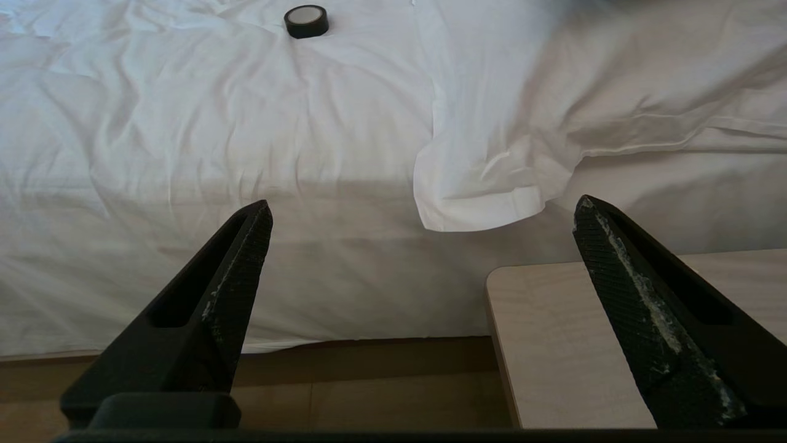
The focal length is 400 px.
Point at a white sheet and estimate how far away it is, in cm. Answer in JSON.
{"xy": [578, 79], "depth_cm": 26.3}
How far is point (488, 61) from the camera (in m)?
0.283
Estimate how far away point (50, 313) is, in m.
0.401
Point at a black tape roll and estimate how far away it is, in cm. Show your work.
Location: (312, 20)
Edge pixels: (285, 24), (327, 17)
Apparent size = √((327 - 285)² + (24 - 17)²) = 43 px
Physical size ≈ 5.0 cm
Distance = focal length × physical size / apparent size = 400 × 5.0 / 43 = 46.5 cm
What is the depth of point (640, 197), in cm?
32.5
